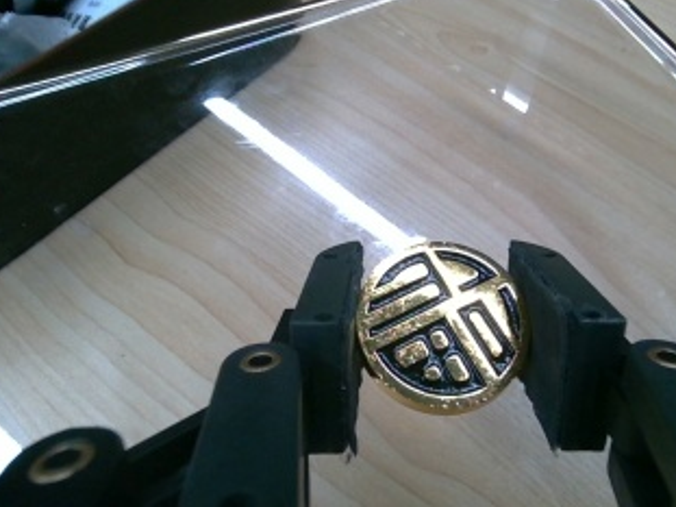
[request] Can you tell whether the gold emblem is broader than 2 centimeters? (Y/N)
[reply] Y
